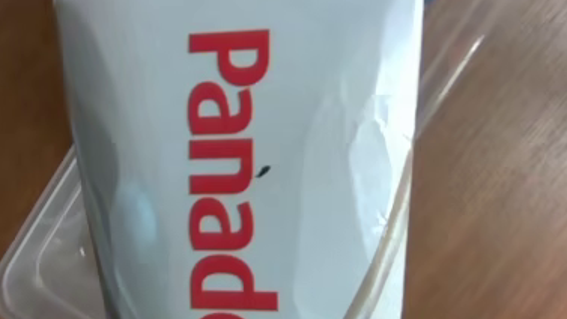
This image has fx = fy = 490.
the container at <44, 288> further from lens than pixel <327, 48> yes
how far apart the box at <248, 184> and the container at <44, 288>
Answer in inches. 9.1
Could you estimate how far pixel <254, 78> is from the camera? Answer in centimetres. 6.2
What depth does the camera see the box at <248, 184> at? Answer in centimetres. 6.2
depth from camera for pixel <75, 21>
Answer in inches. 2.5
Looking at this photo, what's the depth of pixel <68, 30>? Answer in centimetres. 6.3
